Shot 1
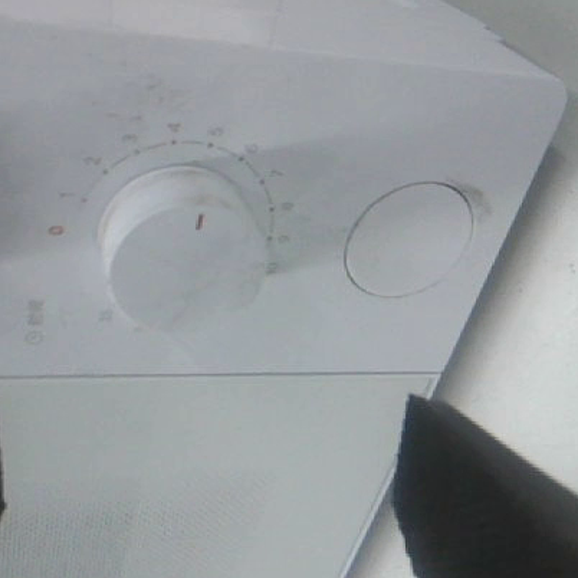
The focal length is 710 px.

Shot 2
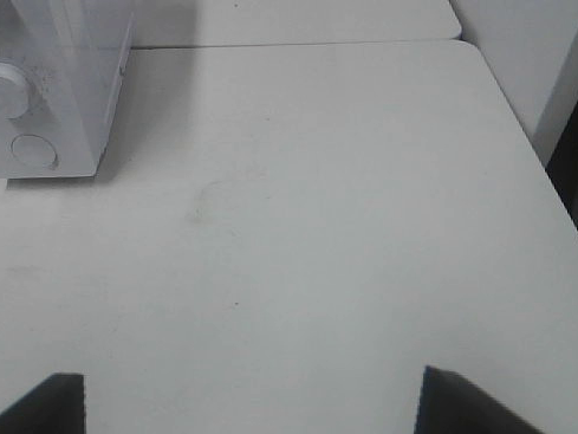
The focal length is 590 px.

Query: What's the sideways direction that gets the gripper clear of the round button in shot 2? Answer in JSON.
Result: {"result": "right"}
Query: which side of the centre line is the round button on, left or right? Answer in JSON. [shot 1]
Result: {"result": "left"}
